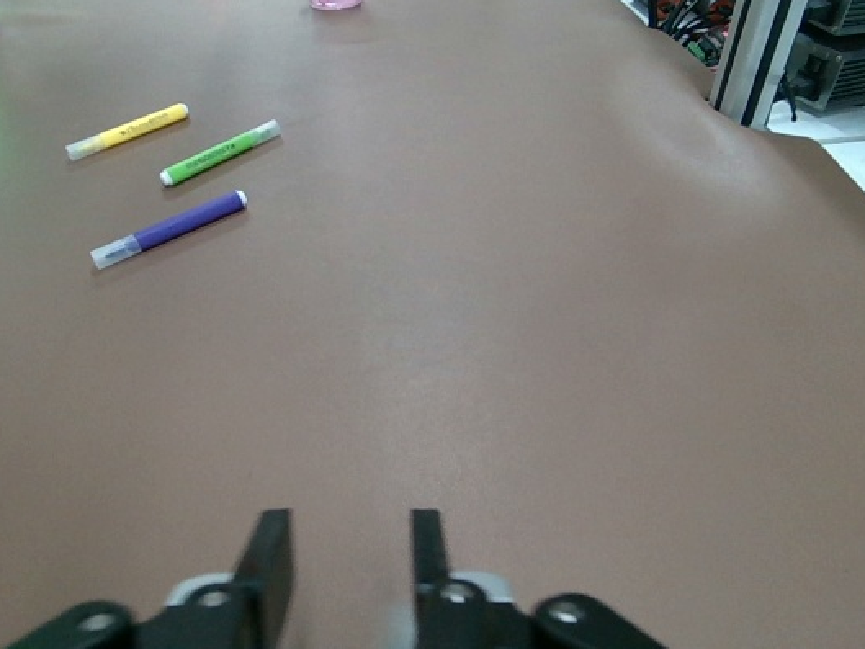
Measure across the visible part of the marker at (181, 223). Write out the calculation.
Real size ≈ 13.0 cm
Edges: (93, 261), (245, 197)
Apparent size = sqrt((245 - 93)^2 + (261 - 197)^2) = 165 px
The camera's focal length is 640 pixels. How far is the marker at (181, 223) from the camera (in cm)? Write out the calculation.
Depth = focal length * real size / apparent size = 640 * 13.0 / 165 = 50.4 cm
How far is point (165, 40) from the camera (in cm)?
88.6
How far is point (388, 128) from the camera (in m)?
0.635
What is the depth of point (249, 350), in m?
0.410
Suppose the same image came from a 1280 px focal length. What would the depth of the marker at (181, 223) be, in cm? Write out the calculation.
Depth = focal length * real size / apparent size = 1280 * 13.0 / 165 = 100.8 cm
